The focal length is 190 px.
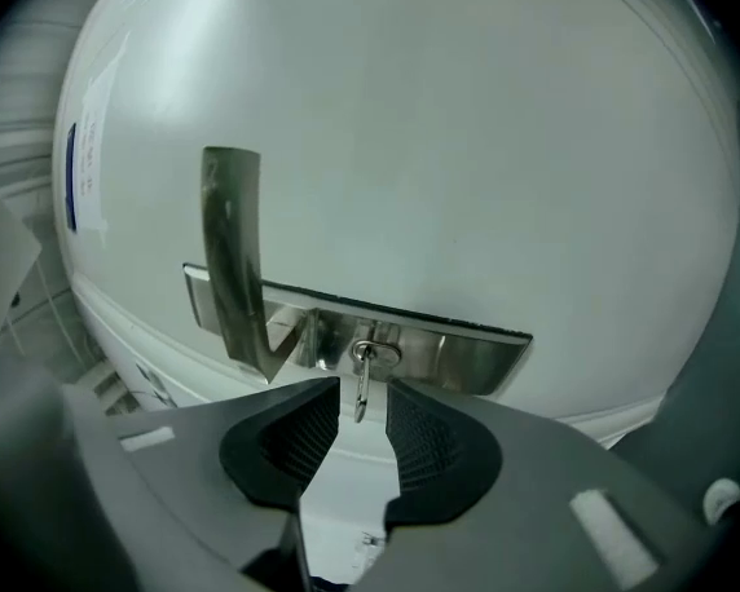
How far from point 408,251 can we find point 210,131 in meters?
0.163

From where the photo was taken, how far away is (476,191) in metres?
0.093

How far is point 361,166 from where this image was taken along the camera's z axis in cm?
9.4

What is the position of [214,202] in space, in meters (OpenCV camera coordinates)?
(-0.074, -0.045, 0.072)

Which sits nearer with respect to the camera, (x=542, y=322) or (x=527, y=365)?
(x=542, y=322)

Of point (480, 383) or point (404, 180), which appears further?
point (480, 383)

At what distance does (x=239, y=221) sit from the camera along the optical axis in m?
0.090

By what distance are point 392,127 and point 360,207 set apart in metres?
0.048

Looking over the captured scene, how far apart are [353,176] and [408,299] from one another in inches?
3.17

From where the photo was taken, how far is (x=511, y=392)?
0.513 ft

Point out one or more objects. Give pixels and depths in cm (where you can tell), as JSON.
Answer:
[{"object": "lever handle", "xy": [233, 255], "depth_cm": 8.4}, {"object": "small silver key", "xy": [362, 383]}, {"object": "steel lock plate", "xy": [448, 350]}]

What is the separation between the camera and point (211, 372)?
191 mm

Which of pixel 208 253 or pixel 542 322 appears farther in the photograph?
pixel 542 322

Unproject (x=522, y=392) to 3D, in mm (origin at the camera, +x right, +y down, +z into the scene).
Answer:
(150, 95, 156)

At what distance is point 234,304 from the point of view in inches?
3.42

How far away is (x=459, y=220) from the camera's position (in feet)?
0.330

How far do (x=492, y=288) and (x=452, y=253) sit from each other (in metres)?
0.037

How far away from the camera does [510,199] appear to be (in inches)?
3.62
